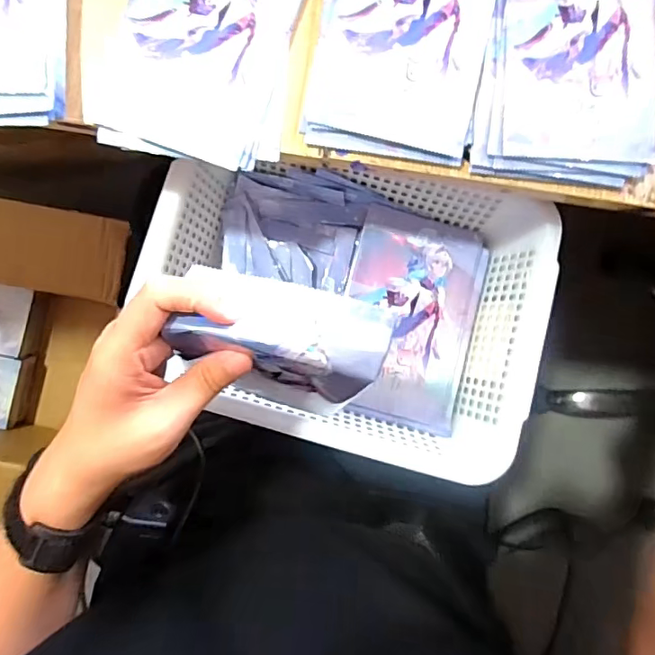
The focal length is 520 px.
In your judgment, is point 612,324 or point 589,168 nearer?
point 589,168

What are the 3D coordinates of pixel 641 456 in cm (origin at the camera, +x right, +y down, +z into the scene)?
(64.1, 25.3, 112.3)

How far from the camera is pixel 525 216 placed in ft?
1.596

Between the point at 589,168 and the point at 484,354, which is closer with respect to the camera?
the point at 589,168

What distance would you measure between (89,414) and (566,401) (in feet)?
3.510

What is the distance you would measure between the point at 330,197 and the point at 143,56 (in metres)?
0.219

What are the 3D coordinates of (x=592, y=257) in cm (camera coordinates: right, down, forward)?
(58.5, -16.5, 116.6)

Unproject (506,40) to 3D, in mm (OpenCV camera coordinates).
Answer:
(135, -219, 378)

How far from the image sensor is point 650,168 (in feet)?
1.335

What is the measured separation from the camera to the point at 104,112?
14.74 inches

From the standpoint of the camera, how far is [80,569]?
1.269 ft

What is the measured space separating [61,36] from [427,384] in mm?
430

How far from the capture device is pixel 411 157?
0.387 meters

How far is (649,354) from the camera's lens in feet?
3.619

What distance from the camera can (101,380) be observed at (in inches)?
10.84

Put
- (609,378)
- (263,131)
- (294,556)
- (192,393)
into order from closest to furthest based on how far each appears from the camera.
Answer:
(192,393), (263,131), (294,556), (609,378)

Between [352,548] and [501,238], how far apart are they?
31.9 centimetres

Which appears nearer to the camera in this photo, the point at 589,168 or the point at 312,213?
the point at 589,168

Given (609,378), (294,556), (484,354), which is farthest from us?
(609,378)

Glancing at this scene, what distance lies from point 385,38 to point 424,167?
0.101 m

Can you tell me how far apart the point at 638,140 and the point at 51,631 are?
21.09 inches

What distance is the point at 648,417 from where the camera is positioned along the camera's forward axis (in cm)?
111.5

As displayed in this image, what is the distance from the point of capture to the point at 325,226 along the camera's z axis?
1.739 feet
